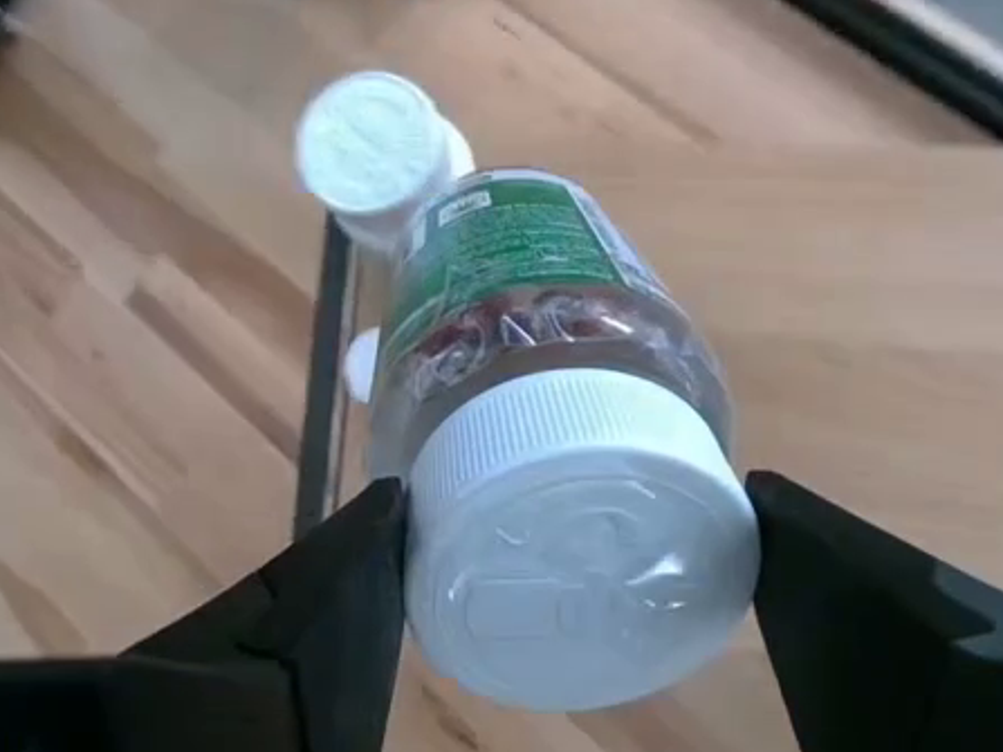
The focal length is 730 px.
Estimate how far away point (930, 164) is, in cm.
27.1
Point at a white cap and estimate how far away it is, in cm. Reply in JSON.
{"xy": [586, 526], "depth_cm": 9.2}
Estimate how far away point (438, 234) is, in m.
0.147
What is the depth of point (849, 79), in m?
0.422
